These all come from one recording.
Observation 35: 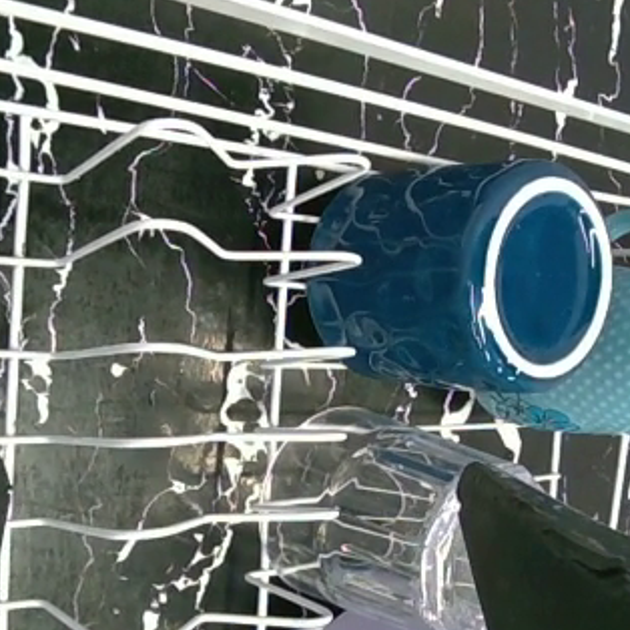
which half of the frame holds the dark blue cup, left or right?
right
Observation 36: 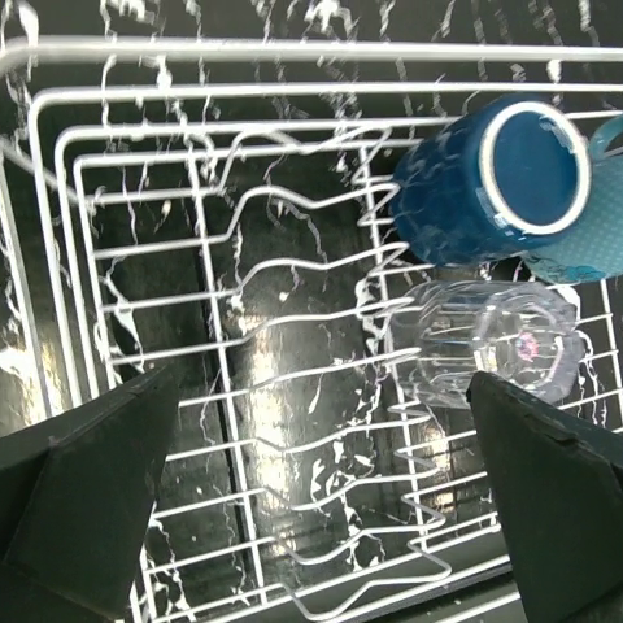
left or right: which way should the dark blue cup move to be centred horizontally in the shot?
left
